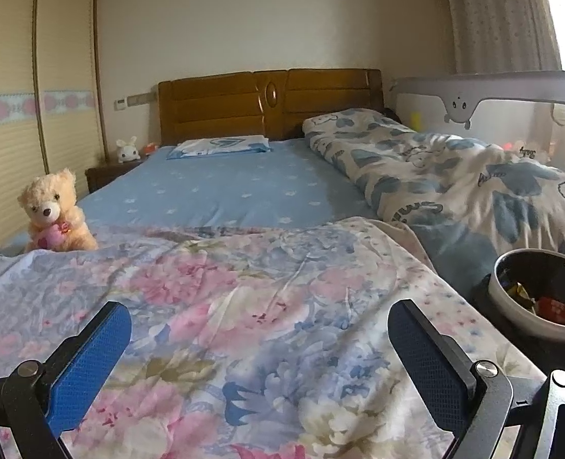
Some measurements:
**Compute the norm of the vector from the spot at pixel <234, 421> to the floral pink-and-blue bedspread at <221, 311>. Use cm.**
16

**distance from camera to the floral pink-and-blue bedspread at <221, 311> in cm?**
36

**Please tell me the depth of the spot at pixel <299, 119> as seen from the camera. Use cm.**
232

**How long would a straight line from the spot at pixel <168, 88> to the spot at pixel <379, 114> be in cm?**
165

**Not the pixel distance, the real one: how far is the spot at pixel <98, 147> from the spot at pixel <299, 119> in cm?**
171

**Which is at a greater distance from the camera, the spot at pixel <168, 88> or the spot at pixel <526, 180>?**
spot at pixel <168, 88>

